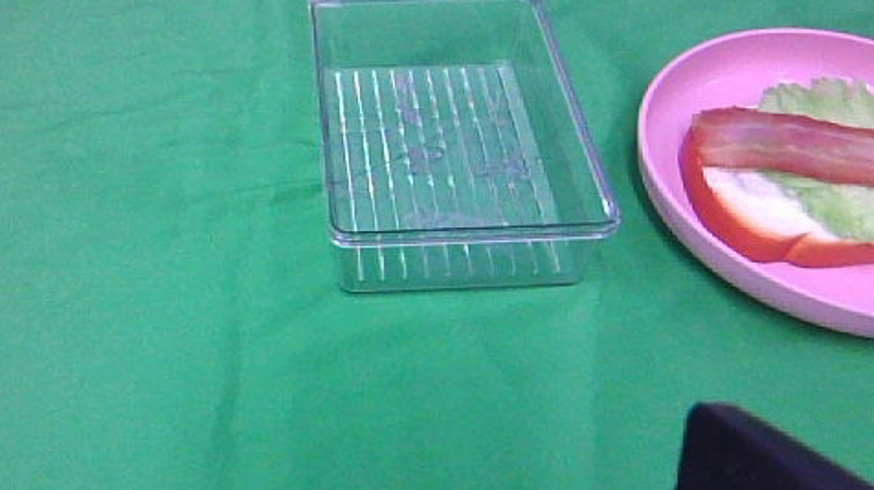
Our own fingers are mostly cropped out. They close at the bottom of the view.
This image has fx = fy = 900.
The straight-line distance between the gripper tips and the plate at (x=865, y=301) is 0.407 m.
